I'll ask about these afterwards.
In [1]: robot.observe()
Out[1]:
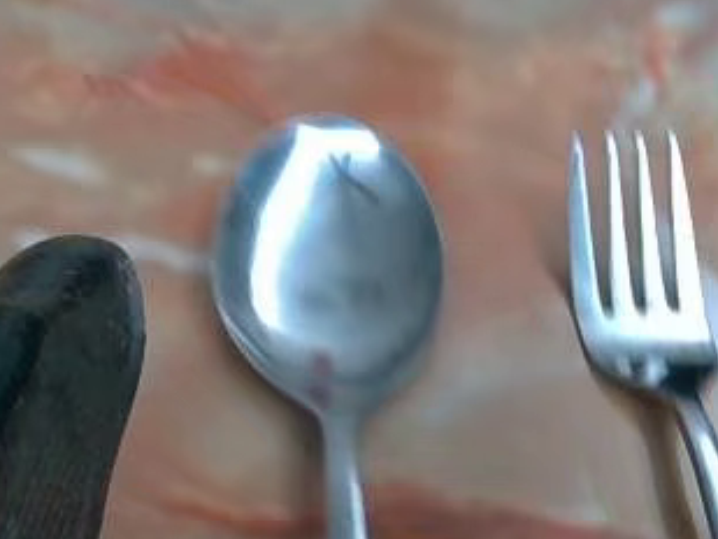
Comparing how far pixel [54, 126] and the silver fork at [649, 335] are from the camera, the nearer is the silver fork at [649, 335].
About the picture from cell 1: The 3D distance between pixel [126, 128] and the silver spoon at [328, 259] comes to 76 millimetres.
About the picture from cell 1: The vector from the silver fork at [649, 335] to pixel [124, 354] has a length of 102 millimetres.
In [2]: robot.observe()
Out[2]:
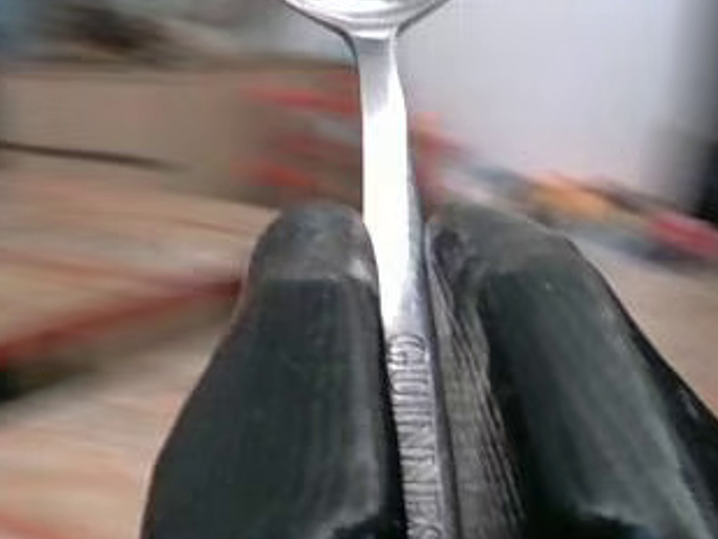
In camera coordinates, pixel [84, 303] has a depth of 856 millimetres.
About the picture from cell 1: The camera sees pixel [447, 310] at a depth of 172 millimetres.
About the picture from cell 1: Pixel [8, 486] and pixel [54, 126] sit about 166 millimetres from each other.
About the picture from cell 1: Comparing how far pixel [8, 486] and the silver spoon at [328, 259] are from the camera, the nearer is pixel [8, 486].
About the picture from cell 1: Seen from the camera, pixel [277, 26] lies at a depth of 253 millimetres.
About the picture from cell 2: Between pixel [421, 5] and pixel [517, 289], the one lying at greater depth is pixel [421, 5].
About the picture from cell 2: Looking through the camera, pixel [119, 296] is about 884 millimetres away.
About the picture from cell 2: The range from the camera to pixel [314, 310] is 71 millimetres.
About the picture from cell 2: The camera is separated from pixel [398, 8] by 119 millimetres.
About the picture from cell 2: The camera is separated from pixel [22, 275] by 954 millimetres.
